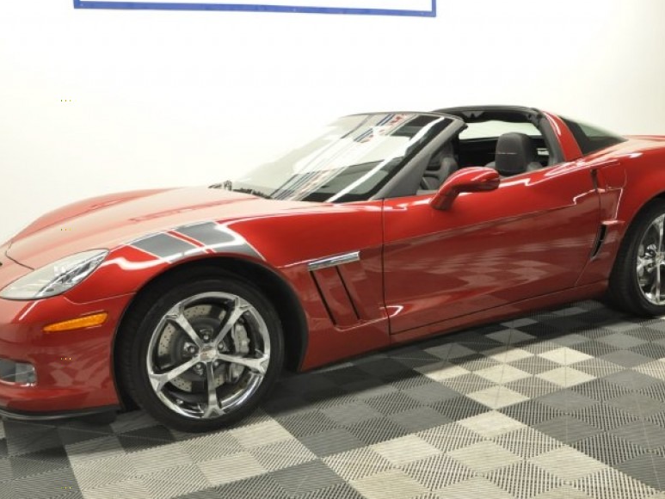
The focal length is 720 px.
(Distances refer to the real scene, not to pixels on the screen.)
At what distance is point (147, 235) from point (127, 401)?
22.3 inches

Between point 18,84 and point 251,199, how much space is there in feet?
8.45

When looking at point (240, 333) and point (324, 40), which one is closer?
point (240, 333)

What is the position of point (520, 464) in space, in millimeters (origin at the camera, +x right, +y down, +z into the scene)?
(583, 665, 2211)

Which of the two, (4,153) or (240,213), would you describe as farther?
(4,153)

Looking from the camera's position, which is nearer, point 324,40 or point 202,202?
point 202,202

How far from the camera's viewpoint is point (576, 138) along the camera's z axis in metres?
3.41

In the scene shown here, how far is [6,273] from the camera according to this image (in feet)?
8.25

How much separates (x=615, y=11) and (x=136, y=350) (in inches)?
261

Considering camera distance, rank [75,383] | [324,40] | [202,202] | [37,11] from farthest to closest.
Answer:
[324,40]
[37,11]
[202,202]
[75,383]

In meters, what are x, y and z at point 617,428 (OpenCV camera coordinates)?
(0.97, 0.61, 2.44)

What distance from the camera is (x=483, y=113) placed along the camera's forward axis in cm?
368

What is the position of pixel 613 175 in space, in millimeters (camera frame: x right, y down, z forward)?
(1313, -347, 3352)

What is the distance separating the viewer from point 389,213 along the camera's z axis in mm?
2753

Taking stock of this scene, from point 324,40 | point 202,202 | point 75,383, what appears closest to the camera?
point 75,383

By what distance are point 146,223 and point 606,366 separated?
196 cm

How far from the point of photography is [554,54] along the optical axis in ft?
22.3

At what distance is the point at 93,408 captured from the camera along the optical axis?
2323mm

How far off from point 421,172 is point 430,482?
1.29 m

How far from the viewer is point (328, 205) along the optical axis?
8.94 feet

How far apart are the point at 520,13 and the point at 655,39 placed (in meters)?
2.06

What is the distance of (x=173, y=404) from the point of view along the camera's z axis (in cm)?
243

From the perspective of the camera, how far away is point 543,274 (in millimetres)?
3171
